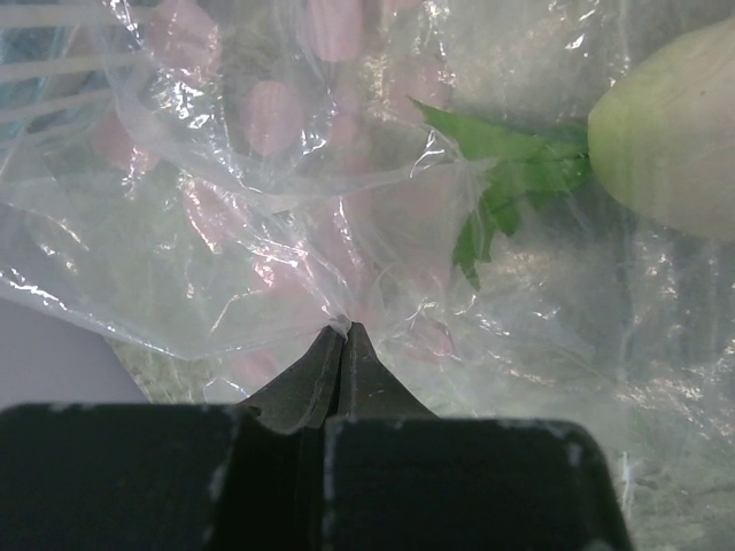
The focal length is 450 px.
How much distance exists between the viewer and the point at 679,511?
19.7cm

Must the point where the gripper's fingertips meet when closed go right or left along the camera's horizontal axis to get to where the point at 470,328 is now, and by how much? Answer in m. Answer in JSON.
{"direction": "right", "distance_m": 0.054}

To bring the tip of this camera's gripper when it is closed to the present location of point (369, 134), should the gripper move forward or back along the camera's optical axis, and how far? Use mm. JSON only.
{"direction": "forward", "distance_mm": 38}

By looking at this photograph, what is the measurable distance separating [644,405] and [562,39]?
0.478 feet

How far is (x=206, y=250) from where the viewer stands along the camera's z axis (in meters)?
0.263

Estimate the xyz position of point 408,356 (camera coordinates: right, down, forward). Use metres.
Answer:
(0.021, 0.039, 0.227)

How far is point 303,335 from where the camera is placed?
25.6 cm

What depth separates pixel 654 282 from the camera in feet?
0.535

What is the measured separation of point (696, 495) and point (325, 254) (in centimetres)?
19.6

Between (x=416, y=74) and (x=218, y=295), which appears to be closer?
(x=416, y=74)

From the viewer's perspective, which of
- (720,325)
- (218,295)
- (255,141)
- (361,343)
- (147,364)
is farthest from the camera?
(147,364)

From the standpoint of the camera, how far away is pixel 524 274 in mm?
183

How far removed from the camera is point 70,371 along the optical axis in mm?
355

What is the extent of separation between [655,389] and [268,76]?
0.208 metres

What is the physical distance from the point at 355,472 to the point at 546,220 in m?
0.159

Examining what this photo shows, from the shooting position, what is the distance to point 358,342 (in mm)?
120

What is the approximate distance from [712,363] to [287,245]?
190 mm

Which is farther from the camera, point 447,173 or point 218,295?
point 218,295

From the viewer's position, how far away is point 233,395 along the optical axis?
309 millimetres

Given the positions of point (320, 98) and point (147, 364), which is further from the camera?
point (147, 364)

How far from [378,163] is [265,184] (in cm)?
6.2

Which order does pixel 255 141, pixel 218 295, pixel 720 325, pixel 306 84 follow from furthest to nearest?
pixel 218 295
pixel 255 141
pixel 306 84
pixel 720 325

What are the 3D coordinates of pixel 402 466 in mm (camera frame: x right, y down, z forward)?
(3, 13, 31)

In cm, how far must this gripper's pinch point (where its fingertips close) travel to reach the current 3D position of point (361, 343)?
2.9

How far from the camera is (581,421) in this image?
20.0 cm

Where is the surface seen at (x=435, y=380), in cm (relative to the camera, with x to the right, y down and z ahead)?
(3.5, 5.1, 22.6)

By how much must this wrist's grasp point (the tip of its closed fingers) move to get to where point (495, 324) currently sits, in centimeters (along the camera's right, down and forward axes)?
(6.3, 0.3, 4.9)
